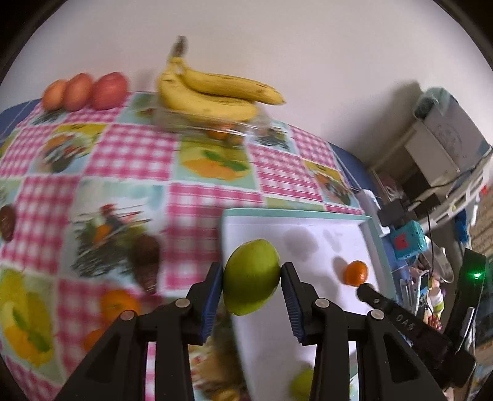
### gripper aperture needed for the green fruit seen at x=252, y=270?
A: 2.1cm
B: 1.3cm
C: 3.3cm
C

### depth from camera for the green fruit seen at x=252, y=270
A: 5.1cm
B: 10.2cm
B

